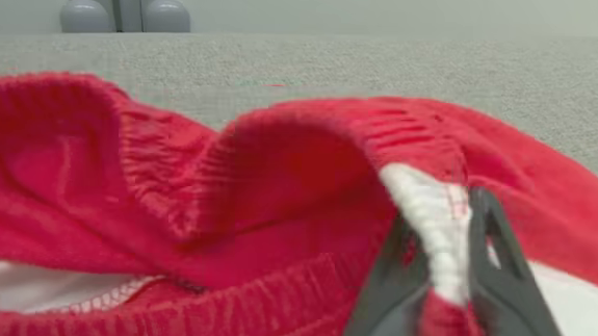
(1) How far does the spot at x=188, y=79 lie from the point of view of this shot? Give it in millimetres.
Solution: 239 mm
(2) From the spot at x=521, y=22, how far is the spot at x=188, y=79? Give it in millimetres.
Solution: 620 mm
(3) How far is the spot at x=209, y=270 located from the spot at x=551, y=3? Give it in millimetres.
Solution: 730 mm
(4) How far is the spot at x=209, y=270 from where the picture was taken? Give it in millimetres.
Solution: 142 mm
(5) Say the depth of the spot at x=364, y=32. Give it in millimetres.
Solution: 640 mm
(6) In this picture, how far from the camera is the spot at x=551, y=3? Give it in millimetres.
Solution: 694 mm
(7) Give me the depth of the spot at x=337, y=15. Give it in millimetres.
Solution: 613 mm
